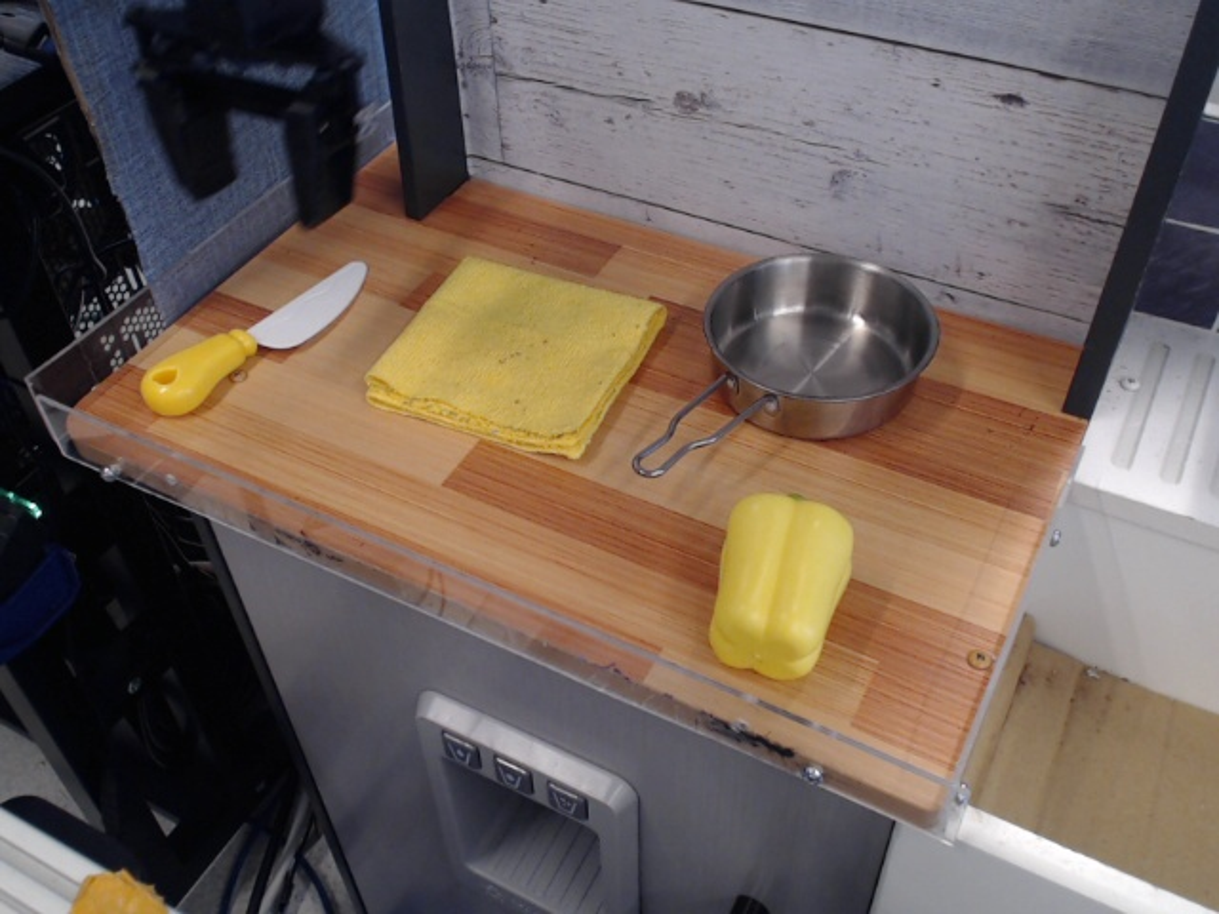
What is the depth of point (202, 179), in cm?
46.1
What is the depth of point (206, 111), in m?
0.454
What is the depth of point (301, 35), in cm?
42.0
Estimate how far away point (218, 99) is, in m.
0.434
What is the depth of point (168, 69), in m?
0.433
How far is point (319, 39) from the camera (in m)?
0.417
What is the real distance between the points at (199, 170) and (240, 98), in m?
0.043
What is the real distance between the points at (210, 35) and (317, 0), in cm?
4.5
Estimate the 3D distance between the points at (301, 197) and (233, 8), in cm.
6.9
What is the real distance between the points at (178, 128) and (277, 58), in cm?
6.2
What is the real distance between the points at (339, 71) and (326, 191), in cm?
5.4
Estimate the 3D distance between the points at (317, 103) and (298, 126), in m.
0.011
